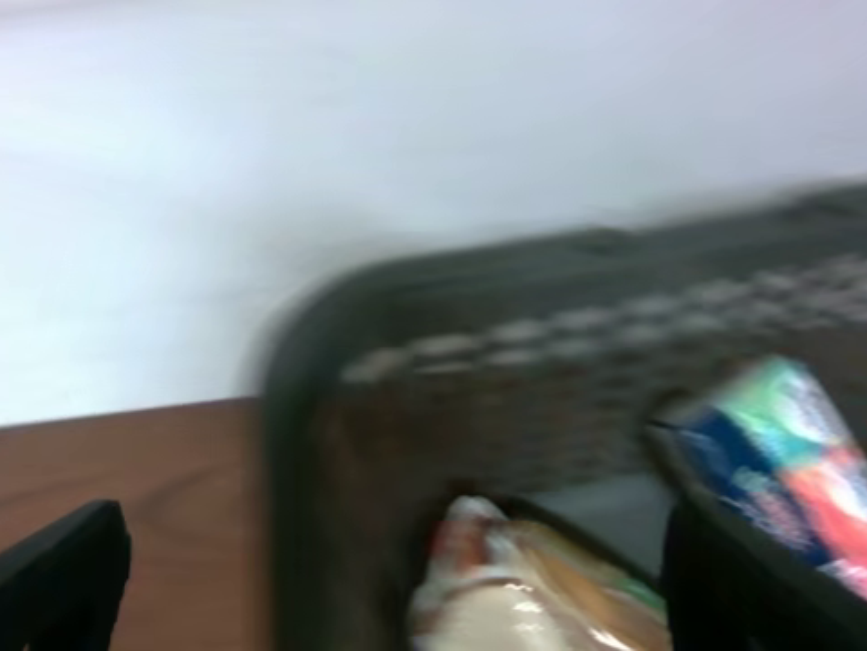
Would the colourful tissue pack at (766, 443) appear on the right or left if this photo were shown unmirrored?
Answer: right
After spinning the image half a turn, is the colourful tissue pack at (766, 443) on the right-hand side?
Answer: no
